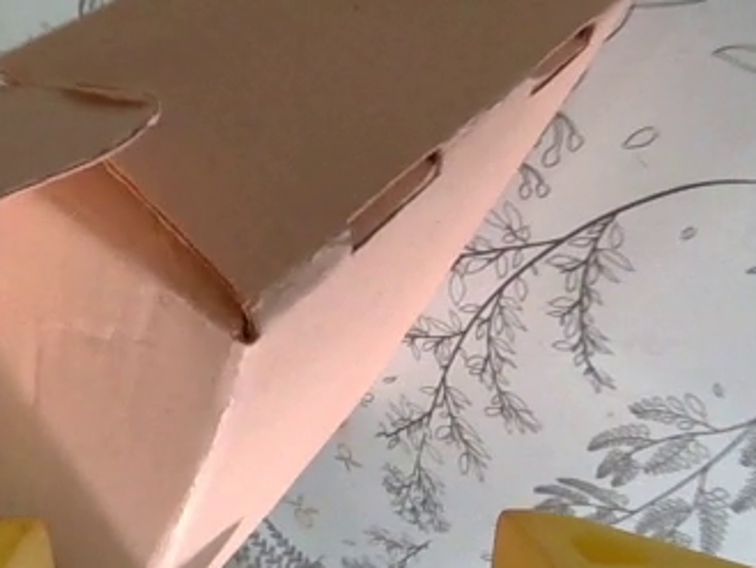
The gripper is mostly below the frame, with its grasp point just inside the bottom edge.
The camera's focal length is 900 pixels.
For the fingers to point right at the box at [352, 106], the wrist-cam view says move up.
Laterally, the box at [352, 106] lies away from the gripper tips by ten millimetres right.
The approach-axis offset between the TCP and the box at [352, 106] is thirty-seven millimetres.
